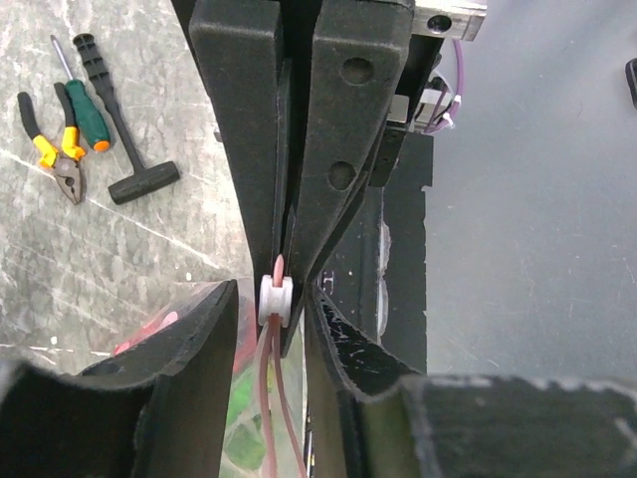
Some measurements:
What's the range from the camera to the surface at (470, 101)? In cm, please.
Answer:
55.8 cm
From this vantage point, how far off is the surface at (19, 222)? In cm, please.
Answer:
41.9 cm
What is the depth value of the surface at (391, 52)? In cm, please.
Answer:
9.5 cm
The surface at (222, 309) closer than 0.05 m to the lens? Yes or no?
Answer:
No
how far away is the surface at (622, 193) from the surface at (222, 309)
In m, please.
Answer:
0.621 m
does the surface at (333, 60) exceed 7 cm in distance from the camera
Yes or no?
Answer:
Yes
